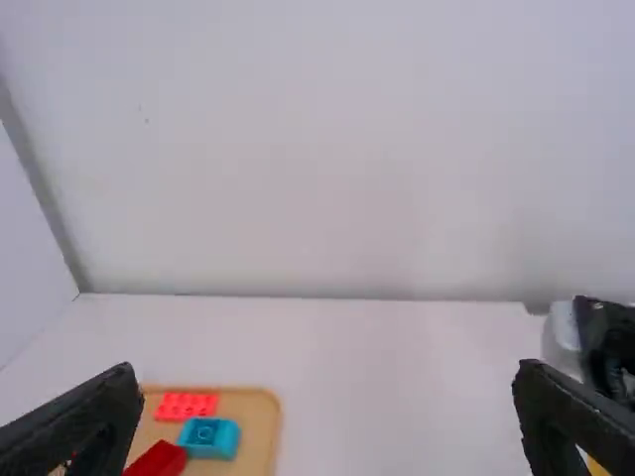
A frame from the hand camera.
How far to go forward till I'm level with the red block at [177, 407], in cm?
About 23.4 cm along the axis.
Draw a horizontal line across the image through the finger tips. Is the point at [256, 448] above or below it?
In the image, the point at [256, 448] is below the finger tips.
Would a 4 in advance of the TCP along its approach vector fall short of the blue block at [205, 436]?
Yes
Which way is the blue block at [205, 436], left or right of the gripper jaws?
Left!
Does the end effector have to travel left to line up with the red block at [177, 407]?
Yes
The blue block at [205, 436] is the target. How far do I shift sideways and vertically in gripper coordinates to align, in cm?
It's 12.2 cm left and 27.5 cm down.
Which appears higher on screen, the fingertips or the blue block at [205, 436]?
In the photo, the fingertips appear higher than the blue block at [205, 436].
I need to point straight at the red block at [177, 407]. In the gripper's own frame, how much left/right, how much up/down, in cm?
The gripper should go 16.7 cm left and 28.2 cm down.
